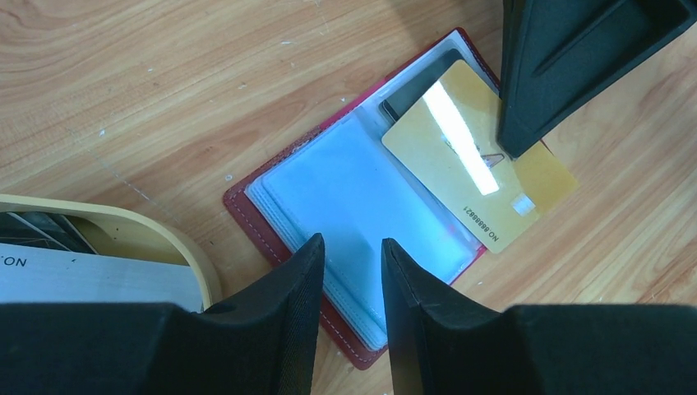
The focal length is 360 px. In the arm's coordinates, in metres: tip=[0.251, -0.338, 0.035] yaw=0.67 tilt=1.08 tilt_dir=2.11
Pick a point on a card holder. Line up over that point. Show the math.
Card holder: at (353, 198)
Spot straight below the gripper: (344, 248)
Offset right in the image ≈ 0.004 m
Offset up in the image ≈ 0.023 m
Image right, in the arm's axes = (cos(yaw), sin(yaw)) = (cos(0.67), sin(0.67)) = (0.784, 0.621)
Image up, in the arm's axes = (-sin(yaw), cos(yaw)) = (-0.621, 0.784)
Move = offset right × image right + offset up × image up = 0.004 × (0.784, 0.621) + 0.023 × (-0.621, 0.784) = (-0.011, 0.021) m
Goal = tip + move = (0.251, -0.338) + (-0.011, 0.021) = (0.240, -0.317) m
Length of the move = √((-0.011)² + 0.021²) = 0.024 m
Lined up already (within 0.02 m)? 0.024 ≥ 0.02, so no
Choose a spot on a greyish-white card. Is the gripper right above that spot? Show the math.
Greyish-white card: at (90, 276)
Spot straight below the gripper: (344, 248)
Offset right in the image ≈ -0.096 m
Offset up in the image ≈ -0.015 m
Image right, in the arm's axes = (cos(yaw), sin(yaw)) = (cos(0.67), sin(0.67)) = (0.784, 0.621)
Image up, in the arm's axes = (-sin(yaw), cos(yaw)) = (-0.621, 0.784)
Move = offset right × image right + offset up × image up = -0.096 × (0.784, 0.621) + (-0.015) × (-0.621, 0.784) = (-0.066, -0.071) m
Goal = tip + move = (0.251, -0.338) + (-0.066, -0.071) = (0.185, -0.409) m
Length of the move = √((-0.066)² + (-0.071)²) = 0.097 m
Lined up (within 0.02 m)? 0.097 ≥ 0.02, so no
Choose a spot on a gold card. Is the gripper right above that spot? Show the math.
Gold card: at (460, 157)
Spot straight below the gripper: (344, 248)
Offset right in the image ≈ 0.054 m
Offset up in the image ≈ 0.044 m
Image right, in the arm's axes = (cos(yaw), sin(yaw)) = (cos(0.67), sin(0.67)) = (0.784, 0.621)
Image up, in the arm's axes = (-sin(yaw), cos(yaw)) = (-0.621, 0.784)
Move = offset right × image right + offset up × image up = 0.054 × (0.784, 0.621) + 0.044 × (-0.621, 0.784) = (0.015, 0.068) m
Goal = tip + move = (0.251, -0.338) + (0.015, 0.068) = (0.266, -0.270) m
Length of the move = √(0.015² + 0.068²) = 0.070 m
Lined up (within 0.02 m)? 0.070 ≥ 0.02, so no
